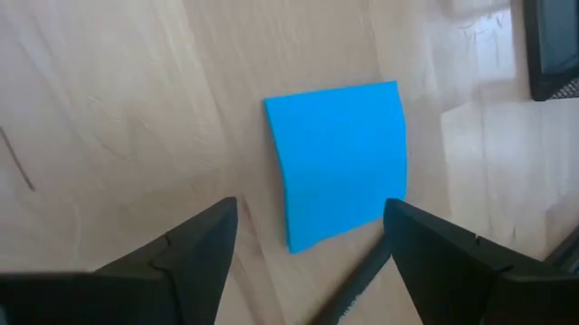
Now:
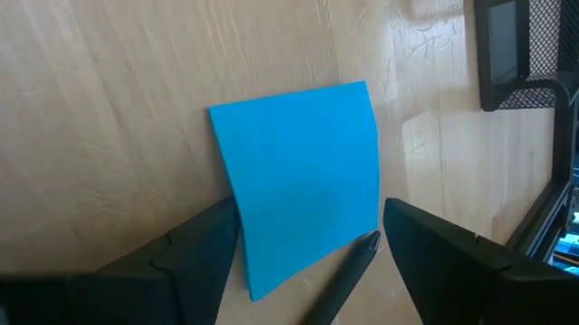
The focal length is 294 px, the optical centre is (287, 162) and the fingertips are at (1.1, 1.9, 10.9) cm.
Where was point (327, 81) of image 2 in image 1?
[367, 78]
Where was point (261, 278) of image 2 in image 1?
[300, 237]
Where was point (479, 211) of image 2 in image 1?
[531, 201]
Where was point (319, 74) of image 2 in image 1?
[360, 72]
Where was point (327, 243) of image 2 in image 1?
[357, 216]
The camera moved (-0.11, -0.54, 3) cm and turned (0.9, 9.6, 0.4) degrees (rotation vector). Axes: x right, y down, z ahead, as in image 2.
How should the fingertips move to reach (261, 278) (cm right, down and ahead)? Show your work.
In image 1: (300, 237)
Lens distortion: small
Corrected for the turn = (300, 237) rotated by (-0.9, -9.6, -0.4) degrees = (251, 243)
Shift in y = 243 − 278 = -35 px
Pixels from centre = 243 − 162 = 81 px
Depth = (focal length × move down − pixels from centre × move ahead) / shift = (294 × (-0.54) − 81 × 3) / (-35) = (-158.76 − 243) / (-35) = -401.76 / (-35) = 11.5 cm
Right of the camera = (x − centre x) × depth / focal length = (261 − 287) × 11.5 / 294 = -1.0 cm
Down from the camera = (y − centre y) × depth / focal length = (278 − 162) × 11.5 / 294 = 4.5 cm
From the fingertips = (right, down, depth) − fingertips = (-1.0, 4.5, 11.5) − (1.1, 1.9, 10.9) = (-2.1, 2.6, 0.6) cm
Between the fingers? no
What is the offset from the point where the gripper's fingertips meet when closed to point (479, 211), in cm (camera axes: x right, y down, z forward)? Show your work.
In image 1: (531, 201)
Lens distortion: small
Corrected for the turn = (531, 201) rotated by (-0.9, -9.6, -0.4) degrees = (458, 200)
Shift in x = 458 − 479 = -21 px
Pixels from centre = 458 − 287 = 171 px
Depth = (focal length × move right − pixels from centre × move ahead) / shift = (294 × (-0.11) − 171 × 3) / (-21) = (-32.34 − 513) / (-21) = -545.34 / (-21) = 26.0 cm
Right of the camera ≈ 17.2 cm
Down from the camera ≈ 4.5 cm
From the fingertips = (right, down, depth) − fingertips = (17.2, 4.5, 26.0) − (1.1, 1.9, 10.9) = (16.1, 2.6, 15.1) cm
Between the fingers? no
